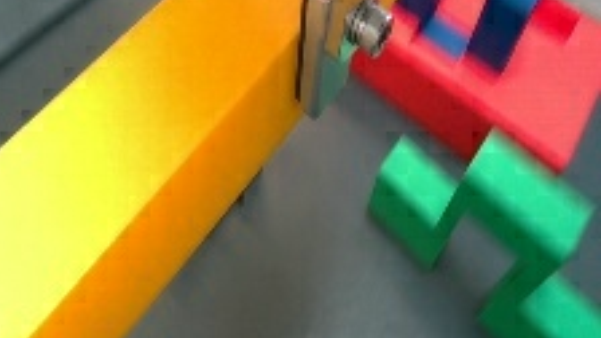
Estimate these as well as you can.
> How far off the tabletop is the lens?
31.7 centimetres
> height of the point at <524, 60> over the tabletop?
5.5 centimetres
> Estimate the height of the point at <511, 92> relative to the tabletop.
5.5 centimetres
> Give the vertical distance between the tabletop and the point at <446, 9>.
4.4 centimetres
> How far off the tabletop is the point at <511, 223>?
9.1 centimetres
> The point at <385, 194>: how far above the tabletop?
3.1 centimetres
